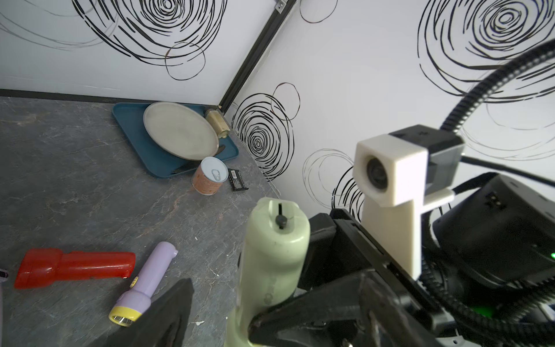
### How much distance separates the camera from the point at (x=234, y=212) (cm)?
54.8 cm

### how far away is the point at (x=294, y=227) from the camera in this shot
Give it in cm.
9.9 cm

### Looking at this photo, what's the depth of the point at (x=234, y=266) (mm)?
462 mm

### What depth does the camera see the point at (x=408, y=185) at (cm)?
9.9 cm

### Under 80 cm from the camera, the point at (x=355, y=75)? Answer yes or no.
Yes

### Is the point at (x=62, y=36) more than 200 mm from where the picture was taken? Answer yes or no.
Yes

